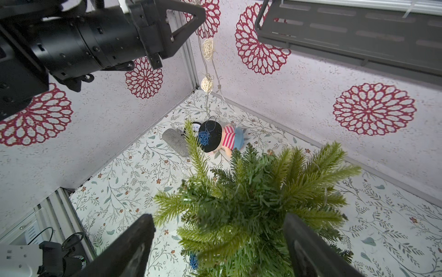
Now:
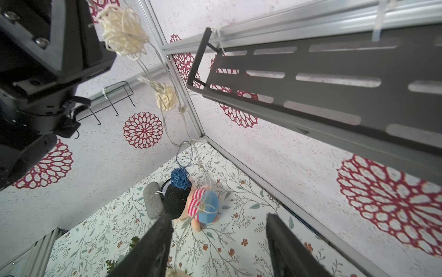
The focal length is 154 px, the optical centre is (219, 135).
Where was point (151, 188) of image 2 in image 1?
[171, 134]
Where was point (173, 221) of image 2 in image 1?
[205, 154]
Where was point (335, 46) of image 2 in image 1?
[382, 16]
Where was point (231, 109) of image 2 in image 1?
[252, 57]
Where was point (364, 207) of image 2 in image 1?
[345, 119]
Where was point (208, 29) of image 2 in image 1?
out of view
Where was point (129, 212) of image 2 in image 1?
[152, 157]
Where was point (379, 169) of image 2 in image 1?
[364, 93]
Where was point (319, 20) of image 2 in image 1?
out of view
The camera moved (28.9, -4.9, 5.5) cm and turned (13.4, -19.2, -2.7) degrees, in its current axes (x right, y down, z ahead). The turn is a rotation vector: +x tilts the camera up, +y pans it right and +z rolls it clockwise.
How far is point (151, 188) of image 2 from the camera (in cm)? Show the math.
Match in image 1: (171, 134)
Lens distortion: small
Corrected for the turn = (171, 134) rotated by (-13.4, 19.2, 2.7) degrees = (223, 169)
Shift in x = 223 - 151 = 72 px
Pixels from centre = 223 - 219 = 4 px
Depth = (focal length * move right - pixels from centre * move ahead) / shift = (154 * 28.9 - 4 * 5.5) / 72 = (4450.6 - 22) / 72 = 4428.6 / 72 = 61.5 cm
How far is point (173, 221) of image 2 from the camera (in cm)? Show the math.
Match in image 1: (205, 154)
Lens distortion: small, but non-square pixels can throw off triangulation
Estimated depth: about 51.4 cm
